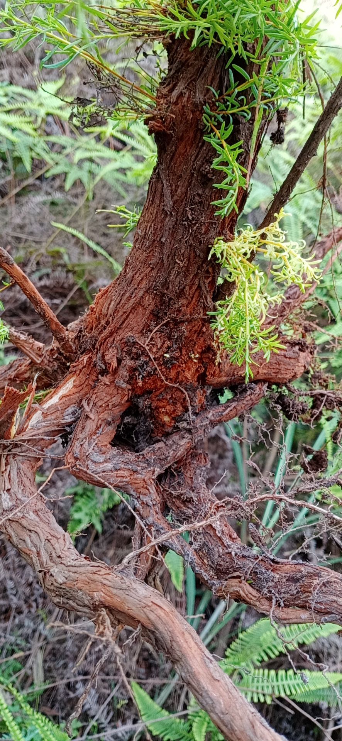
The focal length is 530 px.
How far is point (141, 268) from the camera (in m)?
0.265
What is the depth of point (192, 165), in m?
0.231
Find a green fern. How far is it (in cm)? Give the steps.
Position in the image: (270, 643)
Opposite edges: (222, 661), (338, 625)
Span in pixels = √((338 − 222)² + (661 − 625)²) = 121 px
True span ≈ 9.1 cm
Depth = focal length × true span ÷ span in pixels = 530 × 9.1 ÷ 121 = 39.9 cm
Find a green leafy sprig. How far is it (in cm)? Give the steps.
Position in the image: (254, 288)
Opposite edges: (234, 362), (282, 210)
Span in pixels = √((282 − 234)² + (362 − 210)²) = 159 px
True span ≈ 7.4 cm
Depth = focal length × true span ÷ span in pixels = 530 × 7.4 ÷ 159 = 24.7 cm
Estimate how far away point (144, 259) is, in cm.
26.2
